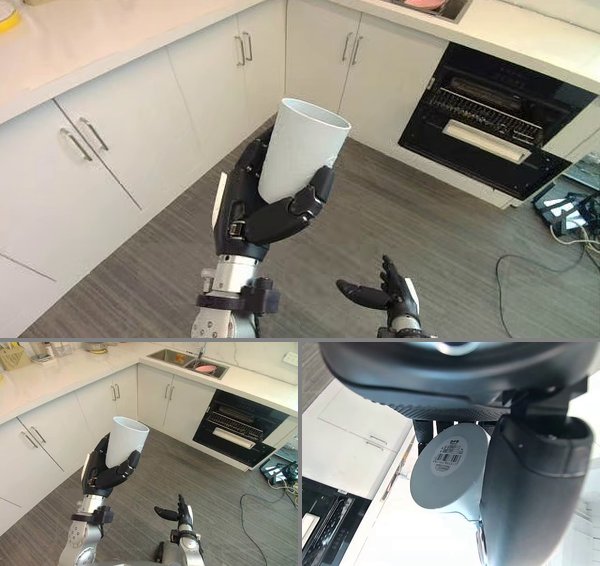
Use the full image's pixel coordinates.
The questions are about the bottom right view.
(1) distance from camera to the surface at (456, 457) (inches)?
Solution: 3.8in, roughly.
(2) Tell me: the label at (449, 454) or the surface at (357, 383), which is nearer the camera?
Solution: That would be the surface at (357, 383).
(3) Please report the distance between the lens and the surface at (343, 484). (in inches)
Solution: Around 40.0in.
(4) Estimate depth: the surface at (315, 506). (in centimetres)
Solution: I'd estimate 92.7cm.
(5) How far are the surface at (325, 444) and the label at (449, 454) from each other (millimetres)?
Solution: Around 1352mm, point to point.
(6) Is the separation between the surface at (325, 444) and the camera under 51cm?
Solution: No.
